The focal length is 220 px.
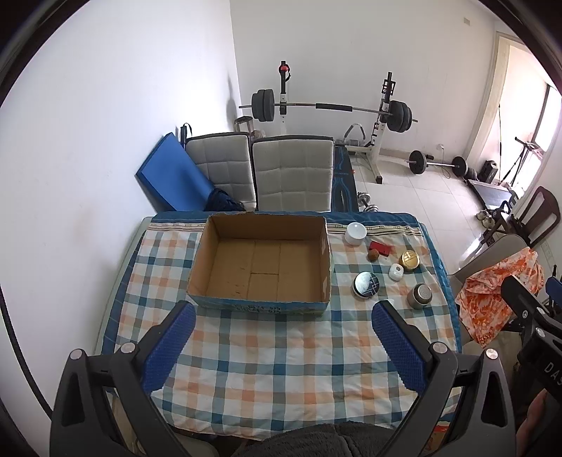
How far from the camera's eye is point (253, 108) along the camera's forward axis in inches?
63.15

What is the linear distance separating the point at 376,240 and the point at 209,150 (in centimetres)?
91.0

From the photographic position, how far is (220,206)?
3.640ft

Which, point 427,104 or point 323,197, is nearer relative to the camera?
point 323,197

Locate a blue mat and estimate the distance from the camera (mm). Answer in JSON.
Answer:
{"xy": [172, 176], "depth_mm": 880}

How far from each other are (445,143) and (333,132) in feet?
5.036

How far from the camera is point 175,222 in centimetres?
73.0

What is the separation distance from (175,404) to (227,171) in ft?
3.492

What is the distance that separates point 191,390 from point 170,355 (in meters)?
0.480

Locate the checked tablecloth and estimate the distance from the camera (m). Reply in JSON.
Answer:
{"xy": [281, 352], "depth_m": 0.467}

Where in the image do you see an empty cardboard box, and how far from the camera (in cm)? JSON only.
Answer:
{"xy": [262, 267], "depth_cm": 61.4}

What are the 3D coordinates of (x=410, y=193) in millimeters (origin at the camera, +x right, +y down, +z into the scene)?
(1288, -454, 1873)

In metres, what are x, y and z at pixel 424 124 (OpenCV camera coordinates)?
(1.663, -1.331, 1.869)

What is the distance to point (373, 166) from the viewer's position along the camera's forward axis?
208.4 centimetres

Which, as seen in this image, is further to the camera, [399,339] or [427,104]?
[427,104]

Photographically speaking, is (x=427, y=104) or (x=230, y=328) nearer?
(x=230, y=328)

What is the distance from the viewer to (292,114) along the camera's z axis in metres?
1.982

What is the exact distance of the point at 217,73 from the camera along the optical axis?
126.8cm

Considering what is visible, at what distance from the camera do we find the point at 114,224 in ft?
2.035

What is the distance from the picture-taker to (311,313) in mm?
495
